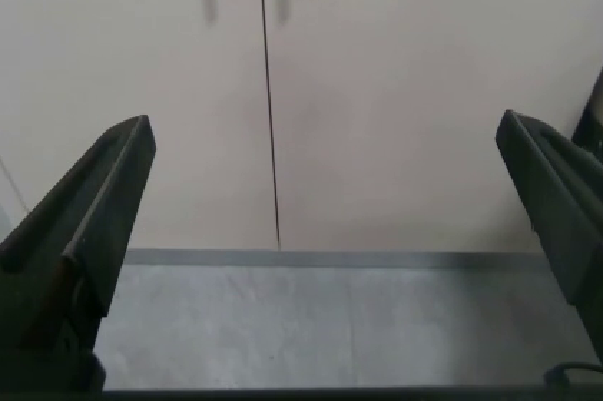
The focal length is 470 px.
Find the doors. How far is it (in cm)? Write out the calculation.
Position in the image: (410, 58)
Endpoints: (271, 68), (600, 68)
Size in pixels = 600 − 271 = 329 px
Real size ≈ 38.9 cm
Depth = focal length × real size / size in pixels = 470 × 38.9 / 329 = 55.6 cm
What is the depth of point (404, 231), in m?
0.743
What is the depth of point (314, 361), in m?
0.741
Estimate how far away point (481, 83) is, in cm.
56.3
